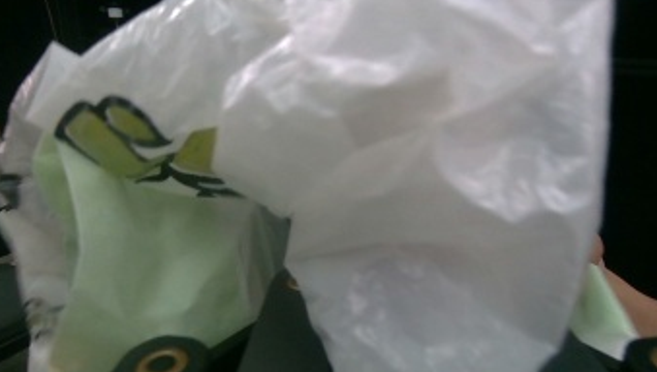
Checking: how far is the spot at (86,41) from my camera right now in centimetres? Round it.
~128 cm
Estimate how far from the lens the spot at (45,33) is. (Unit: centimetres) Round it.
~123 cm
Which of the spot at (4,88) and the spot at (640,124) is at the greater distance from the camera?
the spot at (4,88)
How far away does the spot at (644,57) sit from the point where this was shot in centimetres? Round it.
~101 cm
